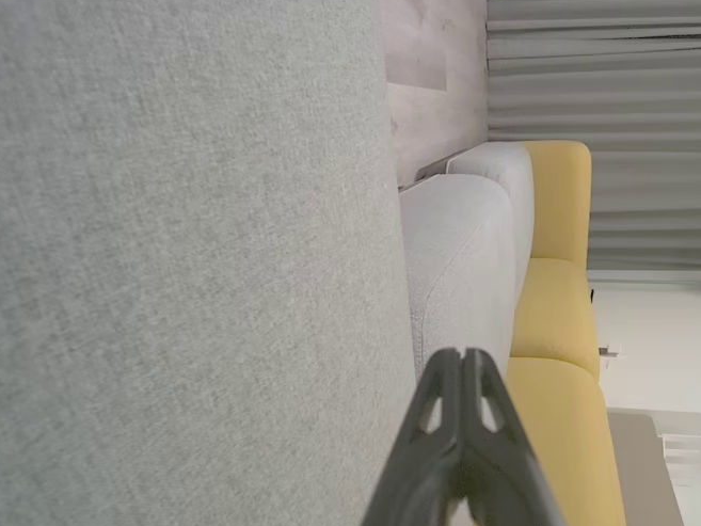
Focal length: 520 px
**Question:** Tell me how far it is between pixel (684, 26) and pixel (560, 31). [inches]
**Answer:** about 29.0 in

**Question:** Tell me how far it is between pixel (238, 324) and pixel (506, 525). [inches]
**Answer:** about 5.7 in

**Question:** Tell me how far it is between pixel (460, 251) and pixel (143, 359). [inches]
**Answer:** about 28.4 in

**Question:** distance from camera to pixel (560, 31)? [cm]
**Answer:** about 319.9 cm

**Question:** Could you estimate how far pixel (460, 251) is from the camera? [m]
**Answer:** about 0.836 m

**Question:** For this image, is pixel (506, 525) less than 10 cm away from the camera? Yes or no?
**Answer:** yes

